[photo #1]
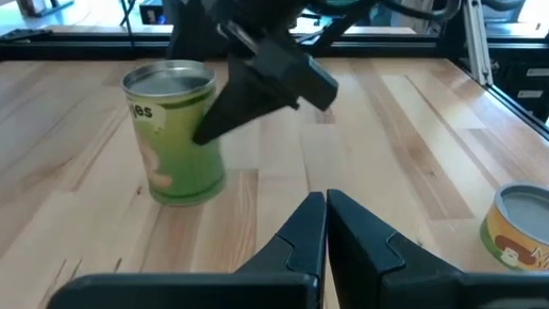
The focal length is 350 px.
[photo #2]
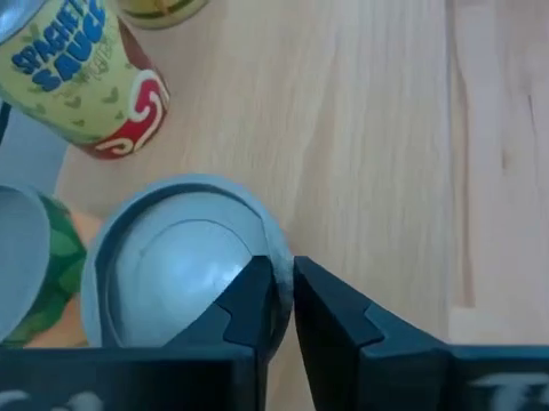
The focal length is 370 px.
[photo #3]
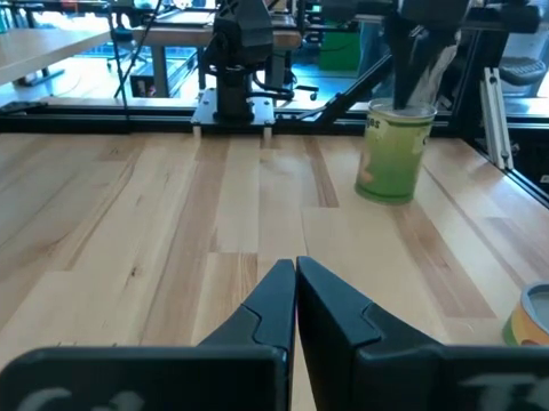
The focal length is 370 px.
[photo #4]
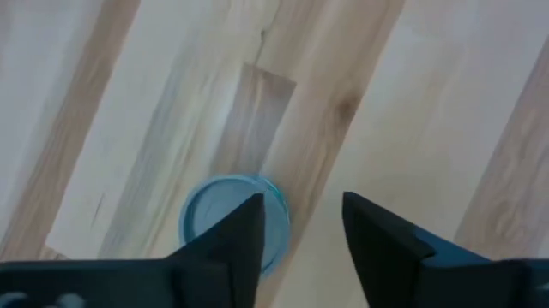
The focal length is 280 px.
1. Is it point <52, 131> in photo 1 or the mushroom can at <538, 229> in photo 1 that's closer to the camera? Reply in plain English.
The nearer one is the mushroom can at <538, 229> in photo 1.
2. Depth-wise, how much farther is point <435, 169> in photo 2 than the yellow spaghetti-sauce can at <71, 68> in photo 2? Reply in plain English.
0.9 inches.
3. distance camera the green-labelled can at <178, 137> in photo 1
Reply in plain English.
Roughly 9.8 inches.
